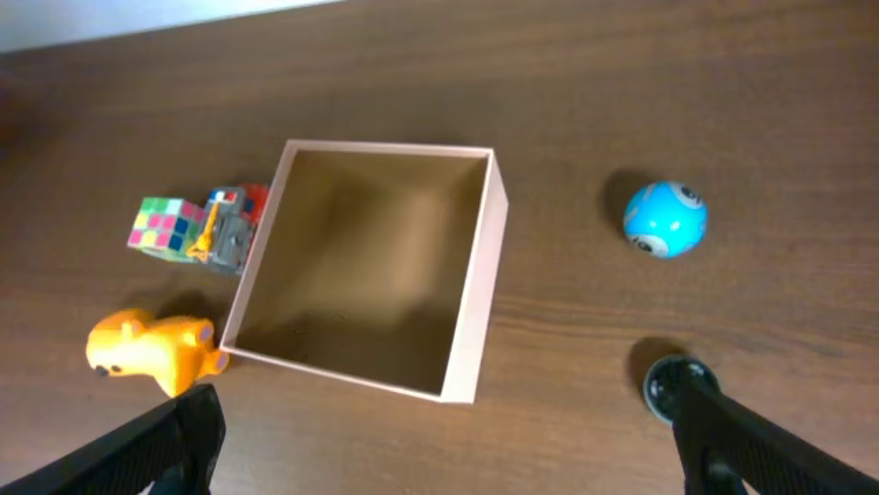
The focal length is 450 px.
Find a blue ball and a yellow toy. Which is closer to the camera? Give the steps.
Blue ball: at (666, 211), depth ≈ 33.3 cm
Yellow toy: at (139, 344), depth ≈ 41.6 cm
Compare the depths: 33.3 < 41.6
Closer: blue ball
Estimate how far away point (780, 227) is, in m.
0.36
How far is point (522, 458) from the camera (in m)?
0.36
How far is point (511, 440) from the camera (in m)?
0.36
